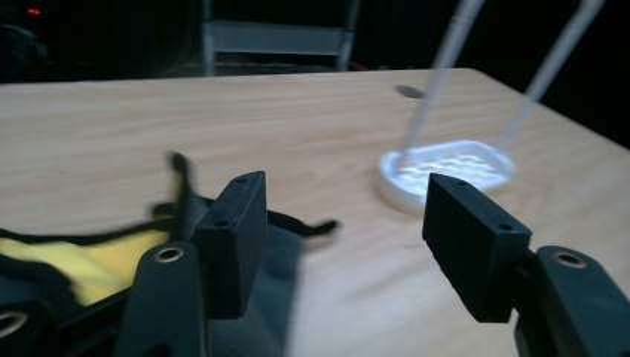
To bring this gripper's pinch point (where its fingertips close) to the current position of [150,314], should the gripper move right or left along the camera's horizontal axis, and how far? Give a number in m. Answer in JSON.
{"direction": "left", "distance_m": 0.036}

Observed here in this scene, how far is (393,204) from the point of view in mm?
306

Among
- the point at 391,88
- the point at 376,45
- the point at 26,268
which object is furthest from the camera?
the point at 376,45

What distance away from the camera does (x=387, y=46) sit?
229.7 cm

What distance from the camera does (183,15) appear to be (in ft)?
5.506

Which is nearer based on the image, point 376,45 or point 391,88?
point 391,88

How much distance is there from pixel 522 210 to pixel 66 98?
51.5 cm

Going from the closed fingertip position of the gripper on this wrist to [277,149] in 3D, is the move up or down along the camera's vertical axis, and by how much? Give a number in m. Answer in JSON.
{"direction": "up", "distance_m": 0.040}

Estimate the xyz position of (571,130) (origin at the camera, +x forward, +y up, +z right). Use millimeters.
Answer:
(523, 80, 418)

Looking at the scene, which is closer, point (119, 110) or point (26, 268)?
point (26, 268)

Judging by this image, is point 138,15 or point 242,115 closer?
point 242,115

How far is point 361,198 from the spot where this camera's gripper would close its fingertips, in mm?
201

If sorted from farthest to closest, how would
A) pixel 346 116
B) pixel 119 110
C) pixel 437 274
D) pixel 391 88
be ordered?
1. pixel 391 88
2. pixel 346 116
3. pixel 119 110
4. pixel 437 274

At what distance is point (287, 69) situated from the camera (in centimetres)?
210.4

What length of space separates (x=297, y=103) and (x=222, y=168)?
0.173 meters

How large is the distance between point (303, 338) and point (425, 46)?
101.84 inches

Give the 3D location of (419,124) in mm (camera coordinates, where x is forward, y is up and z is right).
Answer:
(266, 45, 86)

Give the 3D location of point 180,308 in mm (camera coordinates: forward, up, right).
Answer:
(53, -21, -22)

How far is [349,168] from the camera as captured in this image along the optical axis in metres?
0.345

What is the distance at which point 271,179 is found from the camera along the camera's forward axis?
0.312 metres

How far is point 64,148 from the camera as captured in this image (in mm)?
299

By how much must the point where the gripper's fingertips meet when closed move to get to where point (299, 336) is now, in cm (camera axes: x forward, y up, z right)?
(9.0, -9.2, -2.0)

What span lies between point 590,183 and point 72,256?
1.790 feet

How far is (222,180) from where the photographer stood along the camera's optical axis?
0.299 meters

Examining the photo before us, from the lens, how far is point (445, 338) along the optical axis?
21.8 centimetres

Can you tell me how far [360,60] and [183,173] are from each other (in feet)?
7.257

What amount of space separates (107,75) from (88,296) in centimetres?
179.4
